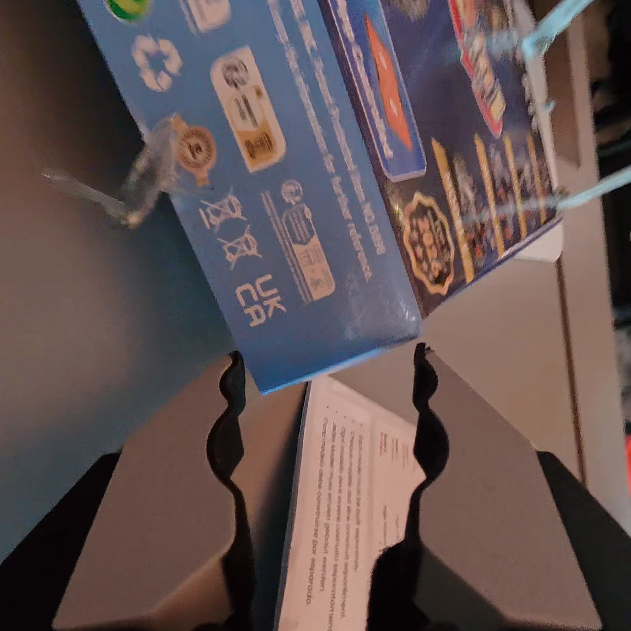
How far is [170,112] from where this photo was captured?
0.133 meters

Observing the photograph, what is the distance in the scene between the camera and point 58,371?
14.1cm

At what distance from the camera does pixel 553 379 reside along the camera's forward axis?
0.407 m

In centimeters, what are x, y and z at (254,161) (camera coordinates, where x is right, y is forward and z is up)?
(-1.6, 13.4, 4.1)

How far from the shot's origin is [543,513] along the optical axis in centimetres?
7.1

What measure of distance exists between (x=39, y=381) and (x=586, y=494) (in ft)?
0.486

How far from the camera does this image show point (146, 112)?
133 millimetres

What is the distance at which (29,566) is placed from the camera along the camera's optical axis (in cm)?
6.3

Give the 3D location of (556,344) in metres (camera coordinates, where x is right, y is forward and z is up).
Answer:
(0.236, 0.425, -0.032)

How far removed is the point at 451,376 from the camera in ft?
0.376

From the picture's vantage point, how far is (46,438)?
13.4 cm

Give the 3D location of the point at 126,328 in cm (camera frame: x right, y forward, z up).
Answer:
(-6.5, 15.8, -0.7)

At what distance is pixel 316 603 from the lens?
15.9 centimetres
